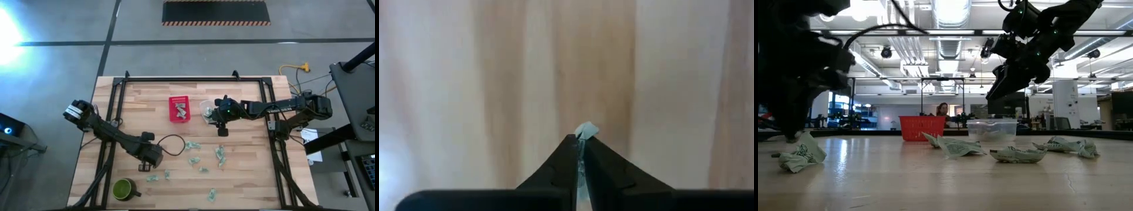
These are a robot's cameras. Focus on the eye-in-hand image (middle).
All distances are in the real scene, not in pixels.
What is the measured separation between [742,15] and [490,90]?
13.6 cm

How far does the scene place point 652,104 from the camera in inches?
4.76

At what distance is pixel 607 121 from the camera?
0.410ft

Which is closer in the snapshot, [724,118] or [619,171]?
[619,171]

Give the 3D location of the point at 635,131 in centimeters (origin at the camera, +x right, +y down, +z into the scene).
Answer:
(4.0, 1.5, 12.5)

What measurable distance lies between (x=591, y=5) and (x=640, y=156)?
0.089 metres

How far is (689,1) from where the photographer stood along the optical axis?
107 millimetres

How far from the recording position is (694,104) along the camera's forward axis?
0.119 meters

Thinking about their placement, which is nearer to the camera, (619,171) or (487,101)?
(619,171)

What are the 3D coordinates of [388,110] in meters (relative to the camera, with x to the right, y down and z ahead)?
(-0.113, 0.003, 0.133)

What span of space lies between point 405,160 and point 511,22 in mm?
116

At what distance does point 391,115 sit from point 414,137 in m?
0.020

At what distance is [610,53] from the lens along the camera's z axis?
116mm

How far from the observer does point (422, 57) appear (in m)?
0.123

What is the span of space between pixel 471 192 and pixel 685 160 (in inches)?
5.00

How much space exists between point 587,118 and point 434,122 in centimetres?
9.5

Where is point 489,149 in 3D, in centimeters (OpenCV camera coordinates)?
(-4.8, 2.7, 13.5)

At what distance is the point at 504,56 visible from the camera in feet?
0.394

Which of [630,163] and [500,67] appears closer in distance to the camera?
[630,163]

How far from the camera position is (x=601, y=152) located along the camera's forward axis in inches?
3.36

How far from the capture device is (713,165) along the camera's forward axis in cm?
12.7
